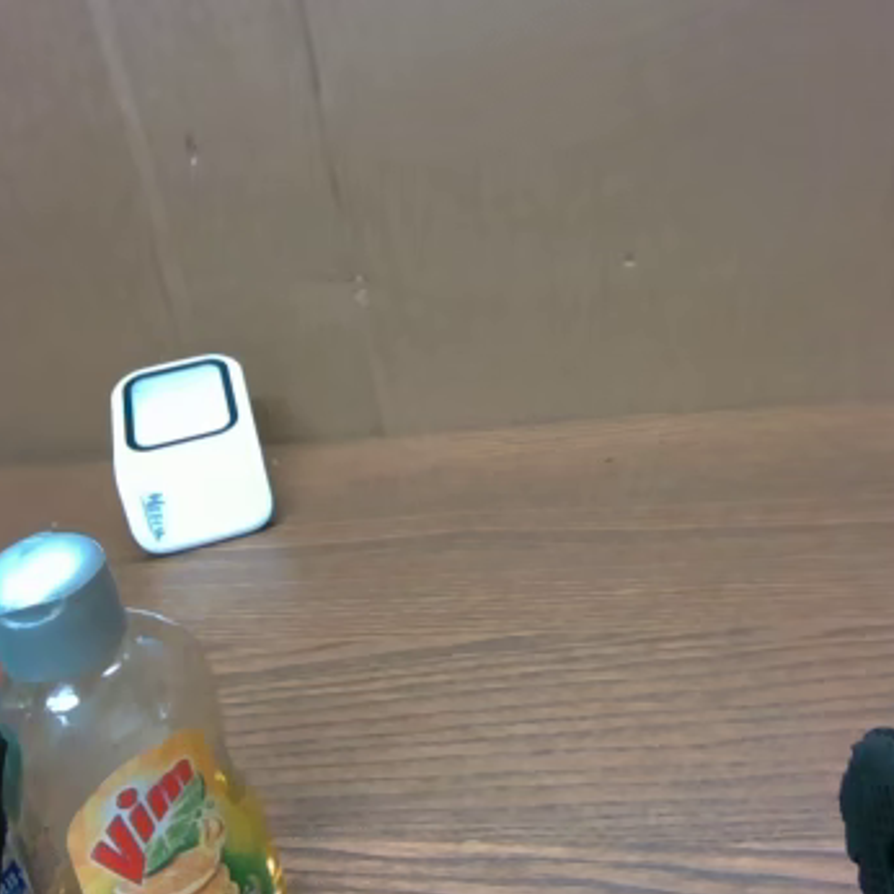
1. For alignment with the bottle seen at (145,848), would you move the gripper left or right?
From what I can see, left.
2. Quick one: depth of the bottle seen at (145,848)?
8.5 inches or so.
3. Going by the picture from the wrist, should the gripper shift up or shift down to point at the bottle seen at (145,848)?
The gripper should go down.
